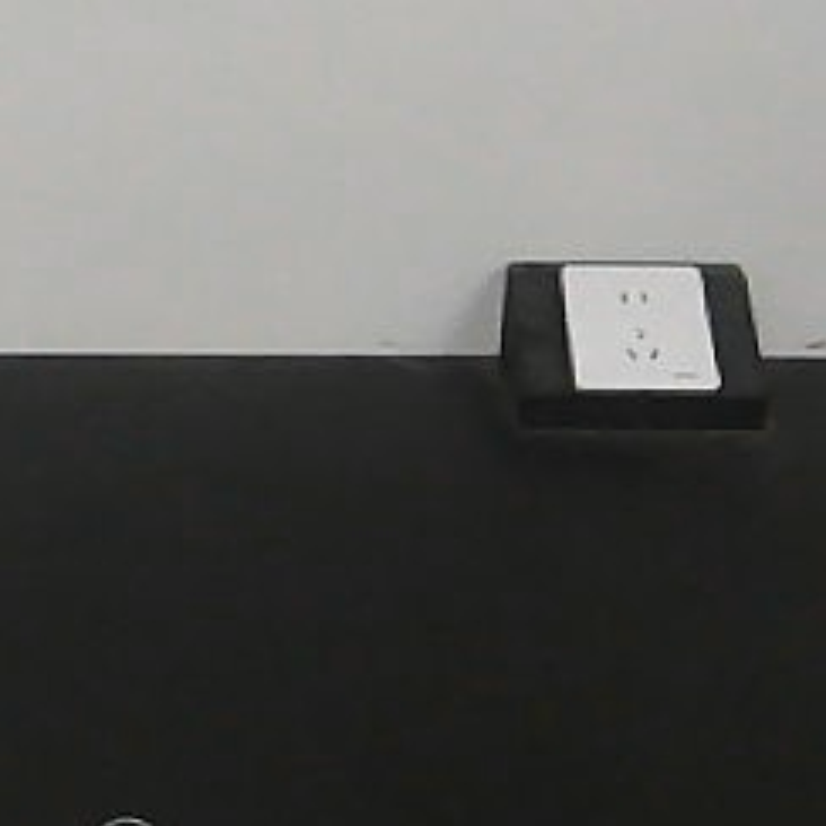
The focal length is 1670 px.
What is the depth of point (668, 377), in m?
0.985
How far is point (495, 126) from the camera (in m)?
1.011
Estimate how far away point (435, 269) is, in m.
1.056
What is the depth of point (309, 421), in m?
1.013
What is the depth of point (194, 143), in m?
1.021
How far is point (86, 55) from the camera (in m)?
0.998
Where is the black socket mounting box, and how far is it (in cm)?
(594, 346), 99.0 cm
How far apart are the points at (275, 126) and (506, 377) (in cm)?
21.0
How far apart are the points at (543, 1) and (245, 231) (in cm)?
23.0
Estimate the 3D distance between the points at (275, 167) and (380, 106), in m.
0.075
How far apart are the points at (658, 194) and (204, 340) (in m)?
0.300
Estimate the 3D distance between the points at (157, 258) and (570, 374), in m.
0.266
